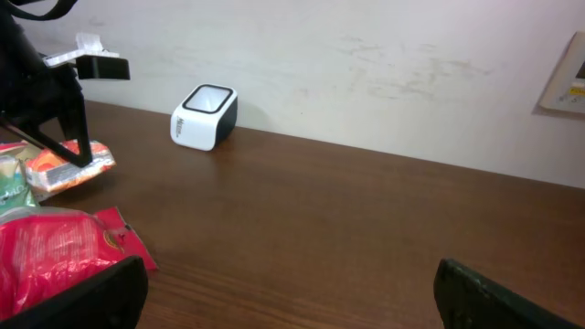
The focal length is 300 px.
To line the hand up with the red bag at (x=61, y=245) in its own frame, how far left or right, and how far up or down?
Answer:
Shift 8.1 inches to the left and 4.1 inches down.
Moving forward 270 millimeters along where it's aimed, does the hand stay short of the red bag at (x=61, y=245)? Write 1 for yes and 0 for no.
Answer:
0
